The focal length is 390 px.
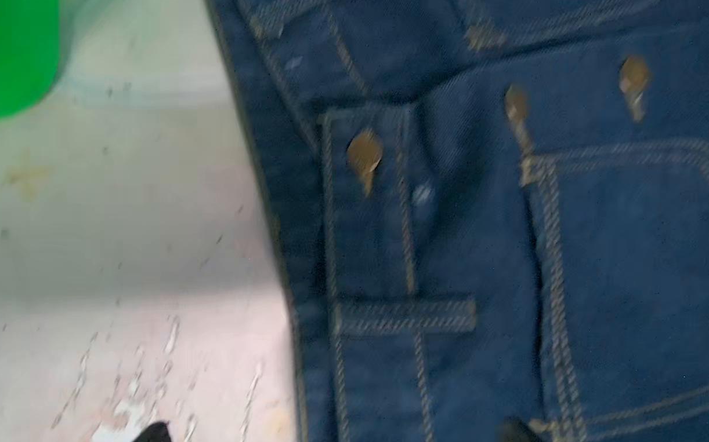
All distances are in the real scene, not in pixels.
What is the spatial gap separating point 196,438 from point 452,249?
0.148 metres

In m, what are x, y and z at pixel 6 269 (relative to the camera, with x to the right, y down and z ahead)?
(-0.170, 0.022, 0.182)

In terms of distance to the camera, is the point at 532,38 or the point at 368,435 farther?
the point at 532,38

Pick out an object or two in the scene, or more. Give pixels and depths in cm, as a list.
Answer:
- denim skirt (572, 192): 19.2 cm

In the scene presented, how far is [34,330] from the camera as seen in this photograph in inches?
7.17

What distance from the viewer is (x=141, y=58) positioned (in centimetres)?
19.6

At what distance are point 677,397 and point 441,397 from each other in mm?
113

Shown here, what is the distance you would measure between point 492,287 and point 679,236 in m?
0.100

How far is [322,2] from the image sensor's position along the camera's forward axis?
7.84 inches

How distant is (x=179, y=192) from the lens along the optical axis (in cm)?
19.5

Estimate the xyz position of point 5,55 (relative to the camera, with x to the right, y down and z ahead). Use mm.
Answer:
(-138, -61, 144)

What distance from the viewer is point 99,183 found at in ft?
0.623

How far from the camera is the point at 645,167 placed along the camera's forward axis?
0.201 meters

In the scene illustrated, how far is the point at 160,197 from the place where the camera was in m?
0.193

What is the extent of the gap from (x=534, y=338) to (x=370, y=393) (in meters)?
0.078

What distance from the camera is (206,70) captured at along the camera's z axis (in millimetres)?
200
